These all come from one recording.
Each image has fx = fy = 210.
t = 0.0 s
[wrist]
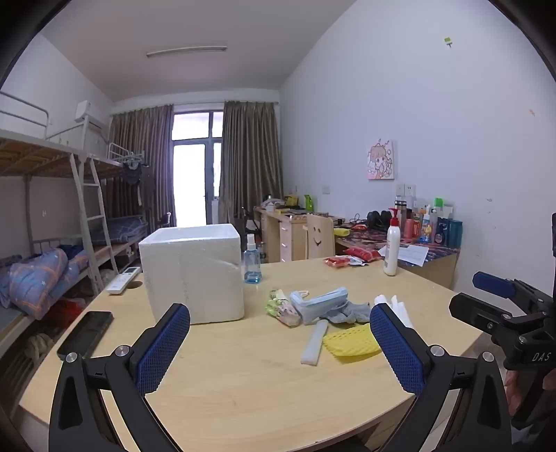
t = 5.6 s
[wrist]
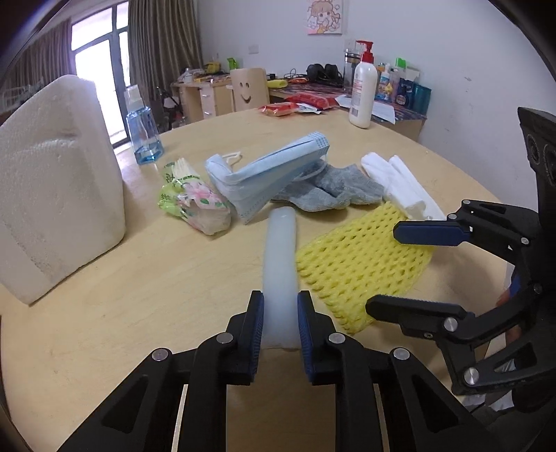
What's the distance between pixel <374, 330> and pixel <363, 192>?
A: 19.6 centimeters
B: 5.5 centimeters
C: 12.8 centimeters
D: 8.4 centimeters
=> C
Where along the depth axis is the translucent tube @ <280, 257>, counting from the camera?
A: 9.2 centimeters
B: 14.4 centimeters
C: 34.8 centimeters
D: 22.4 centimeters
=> B
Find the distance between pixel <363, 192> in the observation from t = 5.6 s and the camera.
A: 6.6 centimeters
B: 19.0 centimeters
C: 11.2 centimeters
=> B
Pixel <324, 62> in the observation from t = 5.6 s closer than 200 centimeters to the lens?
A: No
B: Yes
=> B
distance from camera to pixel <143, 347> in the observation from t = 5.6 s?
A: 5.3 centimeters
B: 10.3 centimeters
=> B
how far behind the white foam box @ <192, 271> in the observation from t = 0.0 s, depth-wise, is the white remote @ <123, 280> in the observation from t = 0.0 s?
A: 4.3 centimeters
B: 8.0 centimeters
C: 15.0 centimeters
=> C
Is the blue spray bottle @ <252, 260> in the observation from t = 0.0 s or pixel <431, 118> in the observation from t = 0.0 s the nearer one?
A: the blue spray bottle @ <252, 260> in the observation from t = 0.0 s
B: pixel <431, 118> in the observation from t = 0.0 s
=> A
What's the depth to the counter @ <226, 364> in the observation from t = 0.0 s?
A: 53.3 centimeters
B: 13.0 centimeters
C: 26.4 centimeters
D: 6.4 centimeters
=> C
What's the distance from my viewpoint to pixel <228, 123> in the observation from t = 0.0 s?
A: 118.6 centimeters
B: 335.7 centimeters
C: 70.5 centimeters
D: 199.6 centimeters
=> B
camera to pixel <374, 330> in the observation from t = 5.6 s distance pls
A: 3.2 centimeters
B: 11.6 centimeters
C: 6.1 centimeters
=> B
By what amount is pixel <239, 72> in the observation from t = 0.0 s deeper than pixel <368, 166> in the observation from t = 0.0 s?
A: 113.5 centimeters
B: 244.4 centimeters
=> A
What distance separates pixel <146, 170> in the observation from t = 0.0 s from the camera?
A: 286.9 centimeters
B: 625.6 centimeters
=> A
